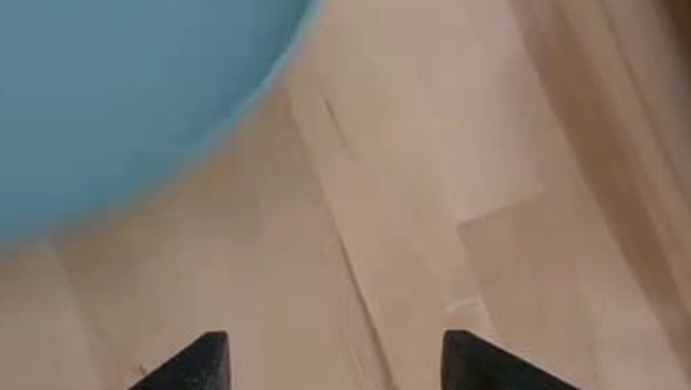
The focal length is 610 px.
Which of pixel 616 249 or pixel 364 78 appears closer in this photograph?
pixel 364 78

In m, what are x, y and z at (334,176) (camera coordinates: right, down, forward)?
(-0.005, -0.006, 0.223)

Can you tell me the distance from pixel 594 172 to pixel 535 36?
62 millimetres

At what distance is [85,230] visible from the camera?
18.6cm

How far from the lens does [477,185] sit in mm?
245

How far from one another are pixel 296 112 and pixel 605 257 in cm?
14.1

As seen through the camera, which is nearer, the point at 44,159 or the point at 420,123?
the point at 44,159

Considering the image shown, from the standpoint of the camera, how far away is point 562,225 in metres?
0.256

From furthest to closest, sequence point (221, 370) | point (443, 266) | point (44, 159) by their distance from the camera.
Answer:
1. point (443, 266)
2. point (44, 159)
3. point (221, 370)

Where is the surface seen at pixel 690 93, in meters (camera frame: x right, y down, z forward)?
(0.158, -0.046, 0.301)

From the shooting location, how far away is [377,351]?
213mm

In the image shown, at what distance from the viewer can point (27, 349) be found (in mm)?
171

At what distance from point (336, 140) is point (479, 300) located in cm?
8.1

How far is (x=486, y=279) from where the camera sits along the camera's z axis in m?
0.236

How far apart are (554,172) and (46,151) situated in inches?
7.62

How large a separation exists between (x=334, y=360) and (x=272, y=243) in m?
0.045

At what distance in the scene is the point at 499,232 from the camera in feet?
0.798

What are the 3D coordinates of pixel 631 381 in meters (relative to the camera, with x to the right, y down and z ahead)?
(0.115, 0.075, 0.251)

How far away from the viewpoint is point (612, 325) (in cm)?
25.4

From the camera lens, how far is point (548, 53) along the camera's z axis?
0.274 m

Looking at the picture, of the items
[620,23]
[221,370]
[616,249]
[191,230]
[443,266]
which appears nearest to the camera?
[221,370]

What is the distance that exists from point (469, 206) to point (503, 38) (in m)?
0.076
